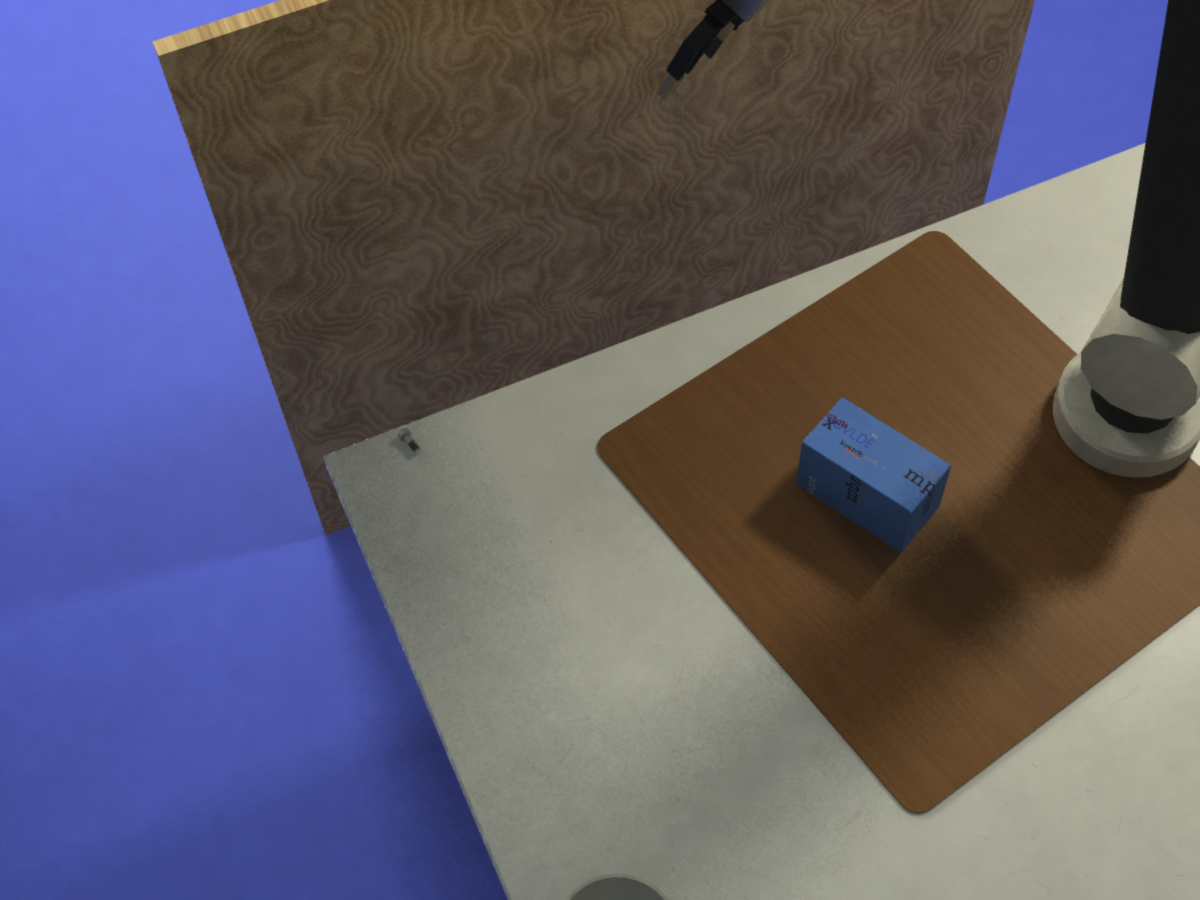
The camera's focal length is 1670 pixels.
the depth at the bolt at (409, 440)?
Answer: 1.61 m
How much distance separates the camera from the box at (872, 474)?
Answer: 1.50 m
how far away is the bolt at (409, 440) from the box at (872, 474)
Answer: 0.44 m
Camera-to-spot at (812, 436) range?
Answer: 1.52 m
